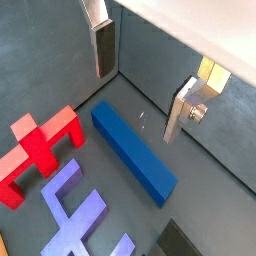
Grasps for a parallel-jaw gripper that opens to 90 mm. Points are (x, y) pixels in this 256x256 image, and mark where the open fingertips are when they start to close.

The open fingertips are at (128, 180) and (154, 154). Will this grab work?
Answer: Yes

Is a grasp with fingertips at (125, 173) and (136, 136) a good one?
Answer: Yes

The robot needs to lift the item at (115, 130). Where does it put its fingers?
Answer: [[113, 168], [139, 132]]

